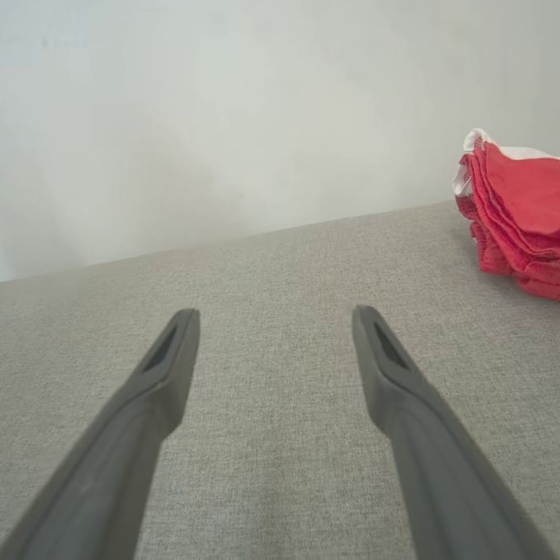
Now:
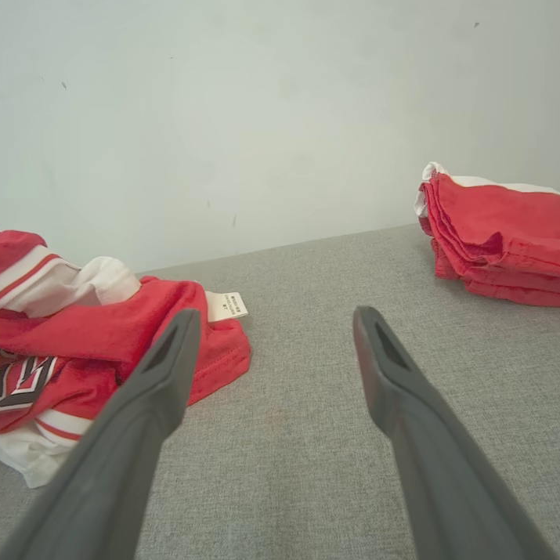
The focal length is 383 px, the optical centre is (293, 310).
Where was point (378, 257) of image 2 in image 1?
[405, 244]
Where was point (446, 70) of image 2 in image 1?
[482, 24]
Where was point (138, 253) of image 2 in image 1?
[131, 234]
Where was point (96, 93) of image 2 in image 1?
[79, 52]
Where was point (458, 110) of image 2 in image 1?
[493, 71]
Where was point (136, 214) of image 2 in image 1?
[128, 192]
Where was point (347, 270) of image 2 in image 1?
[369, 260]
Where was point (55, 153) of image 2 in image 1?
[35, 123]
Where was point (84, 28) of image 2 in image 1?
out of view
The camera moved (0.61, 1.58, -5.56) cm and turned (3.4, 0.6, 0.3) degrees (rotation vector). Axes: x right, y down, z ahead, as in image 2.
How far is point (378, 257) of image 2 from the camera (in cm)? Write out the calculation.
Same point in image 1: (405, 244)
Lens distortion: small
Corrected for the turn = (405, 244) rotated by (-3.4, -0.6, -0.3) degrees = (399, 267)
Disparity in x = 399 - 378 = 21 px
Pixels from centre = 399 - 293 = 106 px
Depth = (focal length × move right - pixels from centre × move ahead) / disparity = (383 × 0.61 - 106 × (-5.56)) / 21 = (233.63 - (-589.36)) / 21 = 822.99 / 21 = 39.2 cm
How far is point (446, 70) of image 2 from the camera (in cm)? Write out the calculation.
Same point in image 1: (482, 24)
Lens distortion: too large to triangulate
Depth ≈ 51.7 cm
